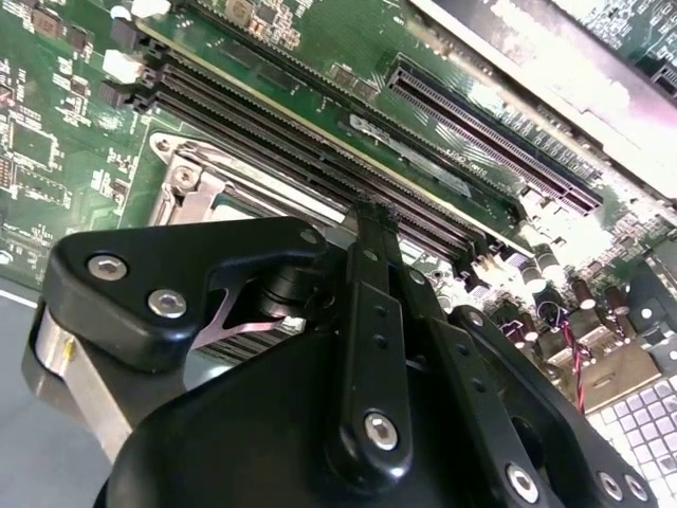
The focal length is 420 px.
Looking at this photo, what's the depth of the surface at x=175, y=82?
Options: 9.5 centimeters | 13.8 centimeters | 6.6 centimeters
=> 13.8 centimeters
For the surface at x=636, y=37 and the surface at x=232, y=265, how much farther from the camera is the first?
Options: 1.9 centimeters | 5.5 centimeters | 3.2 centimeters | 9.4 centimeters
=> 3.2 centimeters
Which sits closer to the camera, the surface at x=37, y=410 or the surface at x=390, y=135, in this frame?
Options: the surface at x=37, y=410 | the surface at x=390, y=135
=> the surface at x=390, y=135
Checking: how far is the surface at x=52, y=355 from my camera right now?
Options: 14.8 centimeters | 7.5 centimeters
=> 7.5 centimeters
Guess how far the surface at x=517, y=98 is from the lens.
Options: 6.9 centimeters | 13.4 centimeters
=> 6.9 centimeters
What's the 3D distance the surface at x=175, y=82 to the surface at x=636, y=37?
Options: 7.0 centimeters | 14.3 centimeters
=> 14.3 centimeters
